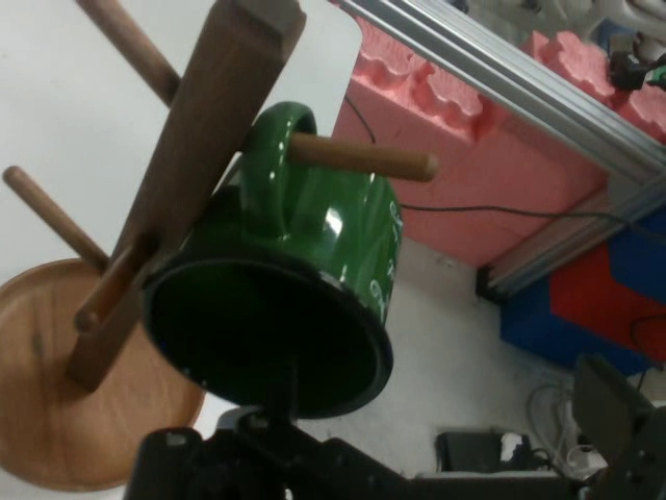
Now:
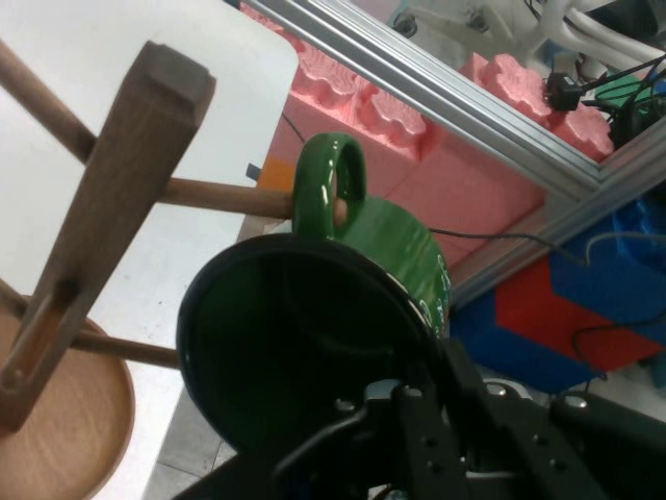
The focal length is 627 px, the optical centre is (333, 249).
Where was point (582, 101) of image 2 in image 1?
[646, 81]
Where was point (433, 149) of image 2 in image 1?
[490, 130]
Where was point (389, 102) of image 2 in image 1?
[445, 82]
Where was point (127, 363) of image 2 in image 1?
hidden
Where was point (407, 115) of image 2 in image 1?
[463, 95]
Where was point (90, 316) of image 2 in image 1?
hidden
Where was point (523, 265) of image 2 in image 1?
[581, 250]
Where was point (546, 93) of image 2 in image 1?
[610, 72]
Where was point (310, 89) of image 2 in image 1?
[365, 69]
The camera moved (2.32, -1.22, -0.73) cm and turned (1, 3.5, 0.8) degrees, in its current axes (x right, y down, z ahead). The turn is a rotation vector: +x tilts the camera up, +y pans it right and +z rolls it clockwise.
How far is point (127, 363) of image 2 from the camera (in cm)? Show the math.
In image 1: hidden, so can't triangulate
Depth ≈ 46.4 cm
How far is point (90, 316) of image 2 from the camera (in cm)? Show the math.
In image 1: hidden, so can't triangulate
Depth ≈ 46.7 cm
